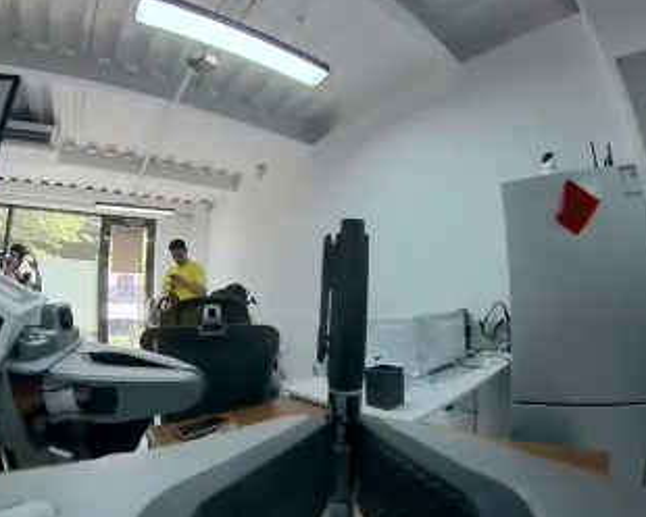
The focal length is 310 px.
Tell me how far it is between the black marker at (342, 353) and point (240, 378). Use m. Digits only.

1.21

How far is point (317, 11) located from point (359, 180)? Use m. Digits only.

1.35

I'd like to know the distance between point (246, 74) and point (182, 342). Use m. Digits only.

2.27

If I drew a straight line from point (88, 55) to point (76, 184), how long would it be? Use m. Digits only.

3.18

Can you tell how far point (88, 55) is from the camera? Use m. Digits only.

1.91

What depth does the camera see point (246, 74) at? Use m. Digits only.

2.39

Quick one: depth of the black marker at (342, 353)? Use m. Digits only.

0.10

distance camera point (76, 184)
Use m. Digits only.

4.28

